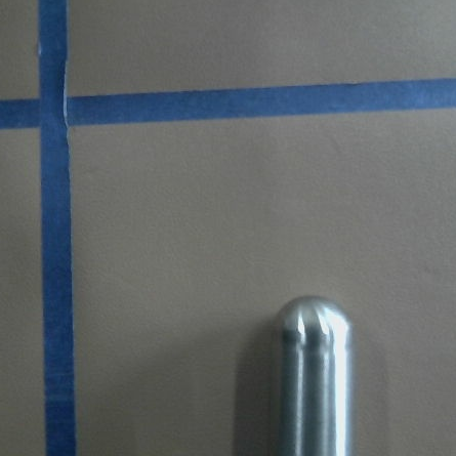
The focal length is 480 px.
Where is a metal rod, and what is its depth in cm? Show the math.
Location: (313, 383)
Opposite edges: (275, 376), (351, 376)
Apparent size = 351 - 275 = 76 px
Physical size ≈ 2.2 cm
Distance from the camera = focal length * physical size / apparent size = 480 * 2.2 / 76 = 13.9 cm
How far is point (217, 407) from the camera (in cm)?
15.1
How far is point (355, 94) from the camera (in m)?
0.156
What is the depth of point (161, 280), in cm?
15.3
